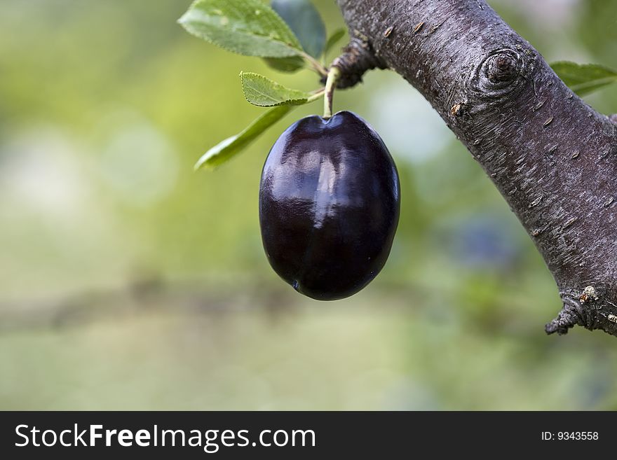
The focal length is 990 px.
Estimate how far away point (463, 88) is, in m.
0.231
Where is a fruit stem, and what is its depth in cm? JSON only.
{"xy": [330, 91], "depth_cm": 25.8}
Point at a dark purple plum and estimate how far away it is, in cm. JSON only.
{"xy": [328, 205], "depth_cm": 24.1}
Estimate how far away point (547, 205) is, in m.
0.236
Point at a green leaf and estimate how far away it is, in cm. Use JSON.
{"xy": [240, 139], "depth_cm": 27.0}
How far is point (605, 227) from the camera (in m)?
0.233
